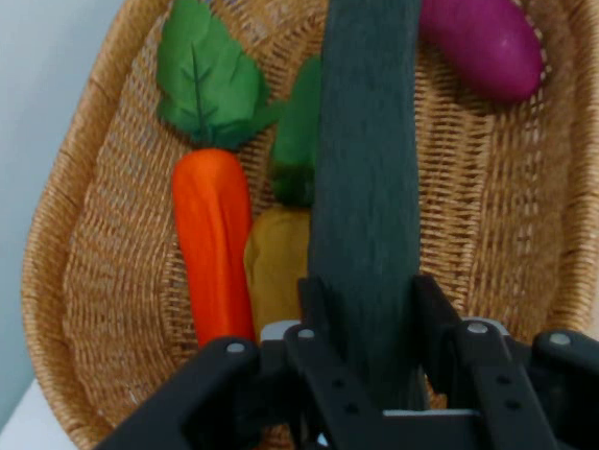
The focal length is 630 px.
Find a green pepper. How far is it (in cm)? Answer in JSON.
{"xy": [296, 138], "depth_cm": 31.2}
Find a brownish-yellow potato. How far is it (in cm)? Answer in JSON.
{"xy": [276, 267], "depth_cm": 29.7}
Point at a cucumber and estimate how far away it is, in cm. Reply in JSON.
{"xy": [366, 167], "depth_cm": 19.8}
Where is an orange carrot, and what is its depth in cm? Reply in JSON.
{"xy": [212, 242], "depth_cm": 32.1}
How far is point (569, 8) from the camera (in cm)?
31.5
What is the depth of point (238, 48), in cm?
38.6
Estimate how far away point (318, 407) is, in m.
0.112
